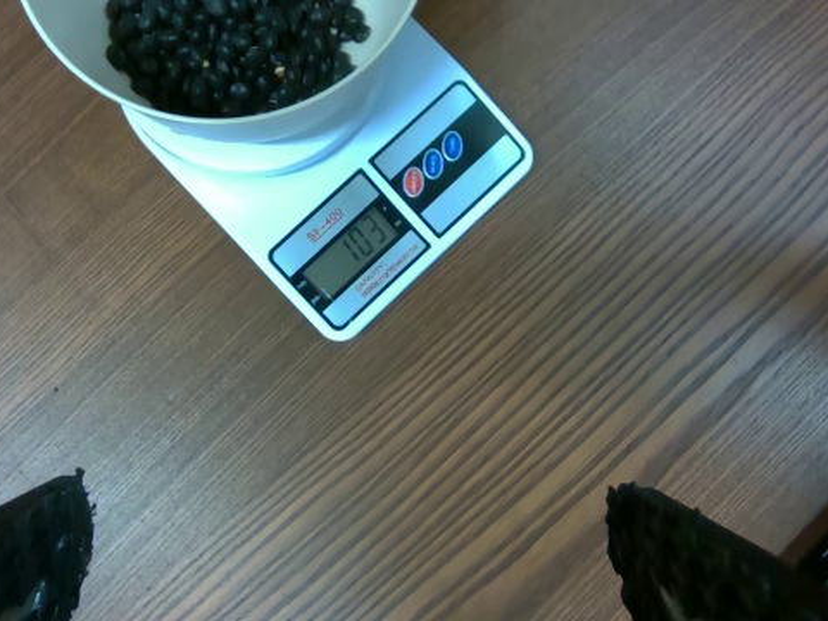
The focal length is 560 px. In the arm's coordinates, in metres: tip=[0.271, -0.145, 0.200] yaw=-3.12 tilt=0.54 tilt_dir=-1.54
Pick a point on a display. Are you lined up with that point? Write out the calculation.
Display: at (364, 240)
Going straight down, the gripper lands at: (365, 407)
Offset right in the image ≈ -0.001 m
Offset up in the image ≈ 0.088 m
Image right, in the arm's axes = (cos(yaw), sin(yaw)) = (cos(-3.12), sin(-3.12)) = (-1.000, -0.022)
Image up, in the arm's axes = (-sin(yaw), cos(yaw)) = (0.022, -1.000)
Move = offset right · image right + offset up · image up = -0.001 · (-1.000, -0.022) + 0.088 · (0.022, -1.000) = (0.003, -0.088) m
Target = tip + move = (0.271, -0.145) + (0.003, -0.088) = (0.274, -0.233) m
Length of the move = √(0.003² + (-0.088)²) = 0.088 m
Lined up (within 0.02 m)? 0.088 ≥ 0.02, so no
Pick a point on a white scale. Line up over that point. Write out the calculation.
White scale: at (380, 188)
Going straight down, the gripper lands at: (365, 407)
Offset right in the image ≈ 0.006 m
Offset up in the image ≈ 0.115 m
Image right, in the arm's axes = (cos(yaw), sin(yaw)) = (cos(-3.12), sin(-3.12)) = (-1.000, -0.022)
Image up, in the arm's axes = (-sin(yaw), cos(yaw)) = (0.022, -1.000)
Move = offset right · image right + offset up · image up = 0.006 · (-1.000, -0.022) + 0.115 · (0.022, -1.000) = (-0.003, -0.115) m
Target = tip + move = (0.271, -0.145) + (-0.003, -0.115) = (0.268, -0.260) m
Length of the move = √((-0.003)² + (-0.115)²) = 0.115 m
Lined up before the move (within 0.02 m)? 0.115 ≥ 0.02, so no
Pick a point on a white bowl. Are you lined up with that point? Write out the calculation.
White bowl: at (311, 112)
Going straight down, the gripper lands at: (365, 407)
Offset right in the image ≈ -0.022 m
Offset up in the image ≈ 0.126 m
Image right, in the arm's axes = (cos(yaw), sin(yaw)) = (cos(-3.12), sin(-3.12)) = (-1.000, -0.022)
Image up, in the arm's axes = (-sin(yaw), cos(yaw)) = (0.022, -1.000)
Move = offset right · image right + offset up · image up = -0.022 · (-1.000, -0.022) + 0.126 · (0.022, -1.000) = (0.025, -0.126) m
Target = tip + move = (0.271, -0.145) + (0.025, -0.126) = (0.296, -0.271) m
Length of the move = √(0.025² + (-0.126)²) = 0.128 m
Lined up (within 0.02 m)? 0.128 ≥ 0.02, so no
